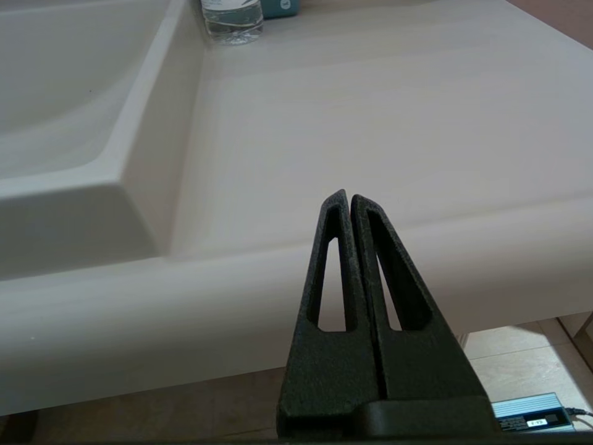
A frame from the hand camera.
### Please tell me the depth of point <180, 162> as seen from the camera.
roughly 28.4 cm

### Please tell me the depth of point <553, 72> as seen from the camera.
roughly 32.0 cm

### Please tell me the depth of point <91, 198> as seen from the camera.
roughly 19.4 cm

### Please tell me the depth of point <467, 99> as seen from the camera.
roughly 30.6 cm

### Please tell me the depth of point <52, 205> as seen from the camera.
roughly 19.4 cm

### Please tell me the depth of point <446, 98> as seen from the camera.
roughly 31.2 cm

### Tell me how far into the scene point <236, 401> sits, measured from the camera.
roughly 92.6 cm

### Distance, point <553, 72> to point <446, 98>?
roughly 10.1 cm

